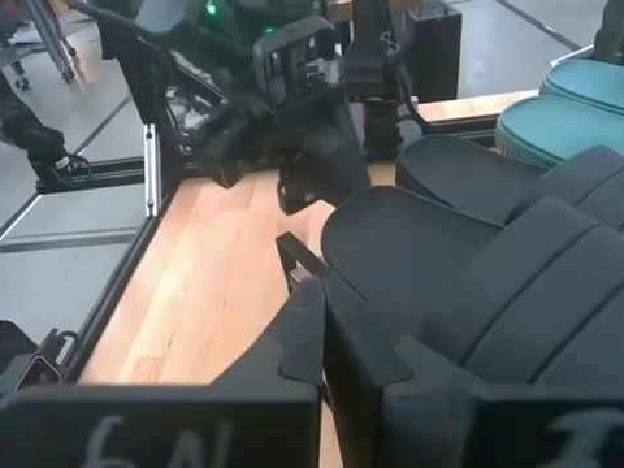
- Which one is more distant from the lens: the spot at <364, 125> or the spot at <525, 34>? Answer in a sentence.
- Of the two, the spot at <364, 125> and the spot at <525, 34>, the farther is the spot at <525, 34>.
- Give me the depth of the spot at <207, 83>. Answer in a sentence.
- The range from the camera to the spot at <207, 83> is 32.1 cm.
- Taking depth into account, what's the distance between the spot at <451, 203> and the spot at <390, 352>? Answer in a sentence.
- The Euclidean distance from the spot at <451, 203> to the spot at <390, 352> measures 23.4 cm.
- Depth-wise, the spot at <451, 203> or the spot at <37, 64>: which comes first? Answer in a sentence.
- The nearer to the camera, of the spot at <451, 203> and the spot at <37, 64>, is the spot at <451, 203>.
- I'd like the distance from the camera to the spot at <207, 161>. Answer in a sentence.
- From where the picture was taken, the spot at <207, 161> is about 32.6 cm away.
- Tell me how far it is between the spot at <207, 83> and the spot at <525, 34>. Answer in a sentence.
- In the real scene, the spot at <207, 83> and the spot at <525, 34> are separated by 398.6 cm, point to point.
